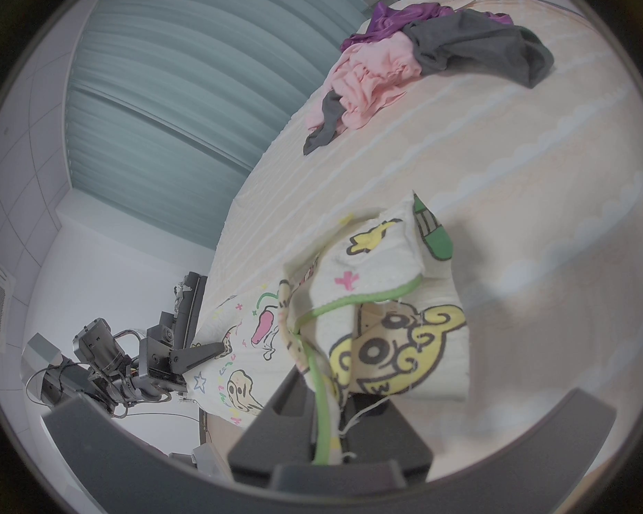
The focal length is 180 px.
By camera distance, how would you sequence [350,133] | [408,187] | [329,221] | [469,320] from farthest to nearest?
[350,133] > [329,221] > [408,187] > [469,320]

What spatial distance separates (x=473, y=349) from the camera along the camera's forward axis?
0.080 meters

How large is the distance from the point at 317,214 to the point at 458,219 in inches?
7.58

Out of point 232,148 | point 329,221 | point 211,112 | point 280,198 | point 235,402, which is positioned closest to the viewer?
point 235,402

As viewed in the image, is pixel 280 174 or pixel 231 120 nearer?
pixel 280 174

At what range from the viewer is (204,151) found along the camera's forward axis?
1.311m

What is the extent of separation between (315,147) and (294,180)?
9.5cm

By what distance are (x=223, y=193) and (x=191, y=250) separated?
116.8 cm

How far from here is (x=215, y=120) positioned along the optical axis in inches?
43.83

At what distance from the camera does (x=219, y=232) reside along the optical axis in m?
2.221

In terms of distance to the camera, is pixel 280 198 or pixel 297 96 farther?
pixel 297 96

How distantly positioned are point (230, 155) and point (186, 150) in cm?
44.6

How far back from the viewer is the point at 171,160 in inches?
50.85

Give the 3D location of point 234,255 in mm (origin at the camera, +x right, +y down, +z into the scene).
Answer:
(-319, -5, 619)

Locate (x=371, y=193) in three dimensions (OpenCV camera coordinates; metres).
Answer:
(0.057, -0.073, 0.195)

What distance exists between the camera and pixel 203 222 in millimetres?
2028

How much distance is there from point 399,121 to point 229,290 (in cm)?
59.3

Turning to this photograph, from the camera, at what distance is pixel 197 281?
2.198m

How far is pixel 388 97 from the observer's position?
0.221 metres

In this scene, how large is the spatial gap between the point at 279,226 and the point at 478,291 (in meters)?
0.346

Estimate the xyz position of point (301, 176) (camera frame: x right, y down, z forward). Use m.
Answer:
(-0.045, -0.181, 0.380)

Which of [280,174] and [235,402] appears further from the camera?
[280,174]

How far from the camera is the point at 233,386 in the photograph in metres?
0.114
